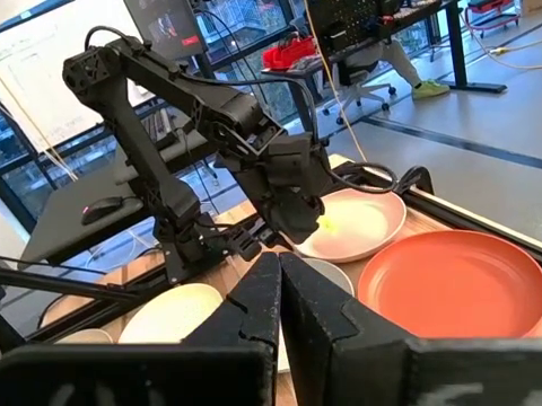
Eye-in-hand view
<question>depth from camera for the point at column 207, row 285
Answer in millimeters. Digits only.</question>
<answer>628</answer>
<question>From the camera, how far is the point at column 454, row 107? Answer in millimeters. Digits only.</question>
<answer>2950</answer>
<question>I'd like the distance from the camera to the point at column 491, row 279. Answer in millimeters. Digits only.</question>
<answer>462</answer>
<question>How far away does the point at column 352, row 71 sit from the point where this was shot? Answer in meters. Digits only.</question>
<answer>2.608</answer>
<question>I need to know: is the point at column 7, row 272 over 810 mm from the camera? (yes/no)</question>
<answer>No</answer>
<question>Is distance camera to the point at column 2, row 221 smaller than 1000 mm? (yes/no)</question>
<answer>No</answer>
